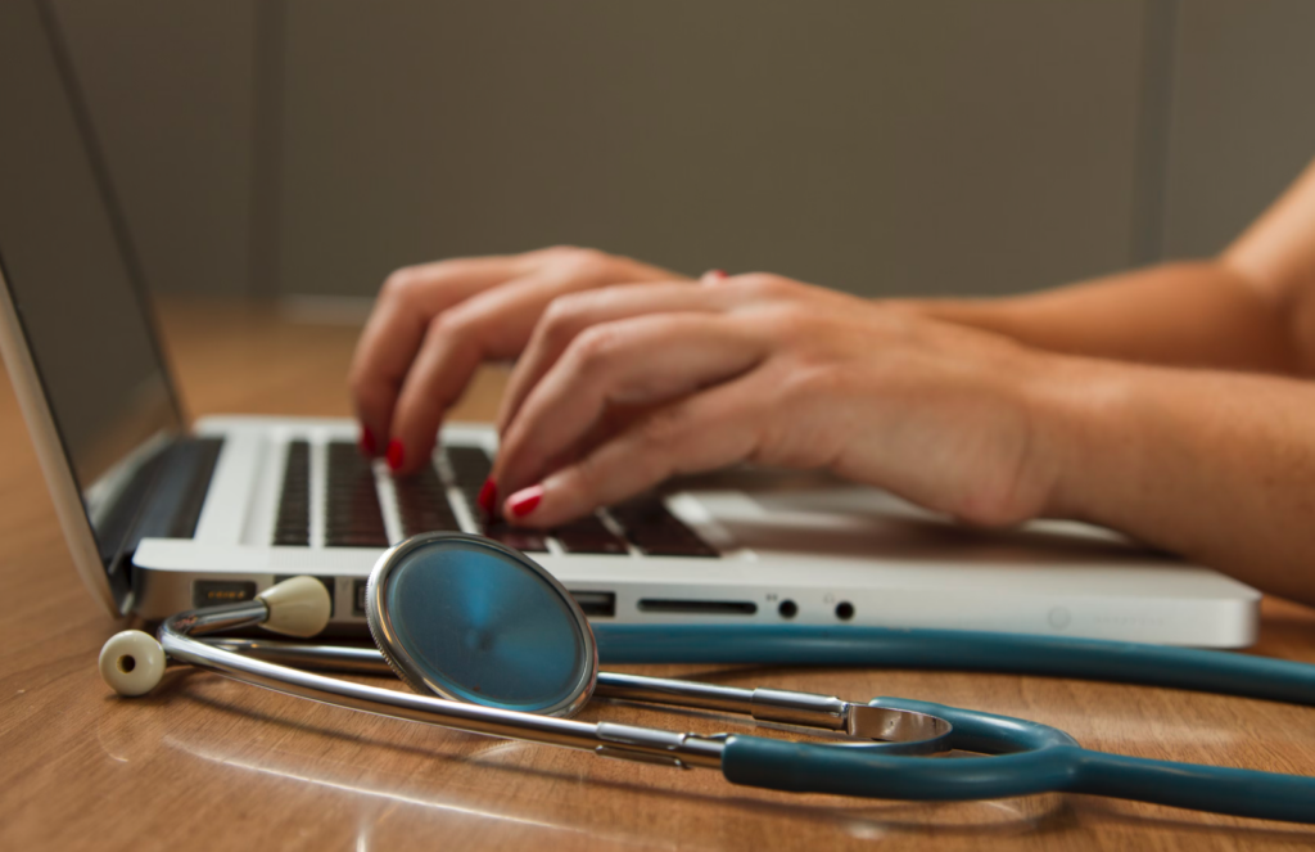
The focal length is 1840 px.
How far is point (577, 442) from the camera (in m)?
0.443
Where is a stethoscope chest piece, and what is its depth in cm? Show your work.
Location: (482, 625)
Edge pixels: (371, 575), (595, 680)
Apparent size = √((595 - 371)² + (680 - 575)²) = 247 px
Physical size ≈ 4.2 cm
Distance from the camera = focal length · physical size / apparent size = 1840 · 4.2 / 247 = 31.3 cm
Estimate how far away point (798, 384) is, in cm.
42.1
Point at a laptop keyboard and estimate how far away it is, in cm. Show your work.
Location: (439, 512)
Edge pixels: (281, 491), (715, 550)
Apparent size = √((715 - 281)² + (550 - 491)²) = 438 px
Physical size ≈ 10.3 cm
Distance from the camera = focal length · physical size / apparent size = 1840 · 10.3 / 438 = 43.3 cm
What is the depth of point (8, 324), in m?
0.335
